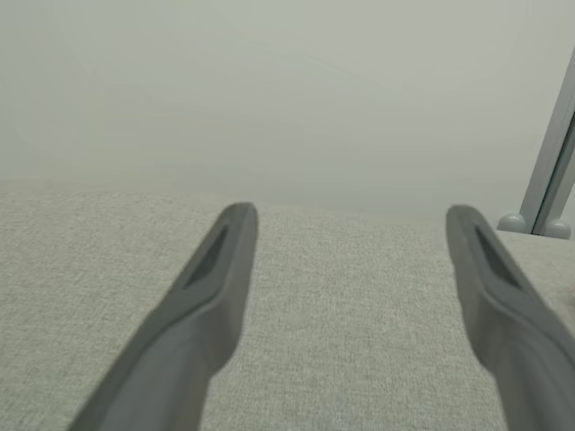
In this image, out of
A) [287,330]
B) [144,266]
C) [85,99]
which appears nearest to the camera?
[287,330]

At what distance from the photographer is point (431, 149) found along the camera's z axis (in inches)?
26.93

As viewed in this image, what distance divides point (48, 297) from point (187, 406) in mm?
275

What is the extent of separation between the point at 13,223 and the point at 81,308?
13.2cm

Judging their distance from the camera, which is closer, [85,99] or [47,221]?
[47,221]

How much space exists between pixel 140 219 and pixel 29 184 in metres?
0.137

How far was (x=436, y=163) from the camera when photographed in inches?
27.31

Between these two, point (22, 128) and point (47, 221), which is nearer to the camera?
point (47, 221)

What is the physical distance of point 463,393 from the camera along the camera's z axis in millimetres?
255

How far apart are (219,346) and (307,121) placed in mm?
634

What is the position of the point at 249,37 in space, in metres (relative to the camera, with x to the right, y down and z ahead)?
(-0.049, -0.234, 0.656)

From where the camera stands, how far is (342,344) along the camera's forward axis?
287mm

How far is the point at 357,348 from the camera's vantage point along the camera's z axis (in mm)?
284

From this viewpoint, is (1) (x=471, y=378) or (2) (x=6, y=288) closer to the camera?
(1) (x=471, y=378)

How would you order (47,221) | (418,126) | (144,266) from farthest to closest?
(418,126) → (47,221) → (144,266)

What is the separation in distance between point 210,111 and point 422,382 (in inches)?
21.35

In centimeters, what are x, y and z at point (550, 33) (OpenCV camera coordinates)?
(33.4, -23.2, 57.9)

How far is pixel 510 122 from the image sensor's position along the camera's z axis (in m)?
0.644

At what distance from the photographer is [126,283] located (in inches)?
13.11

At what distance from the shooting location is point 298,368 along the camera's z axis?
10.69 inches

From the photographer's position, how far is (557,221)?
706 mm

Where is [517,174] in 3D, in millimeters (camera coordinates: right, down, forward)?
(331, -59, 679)

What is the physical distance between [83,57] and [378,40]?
40.2 centimetres
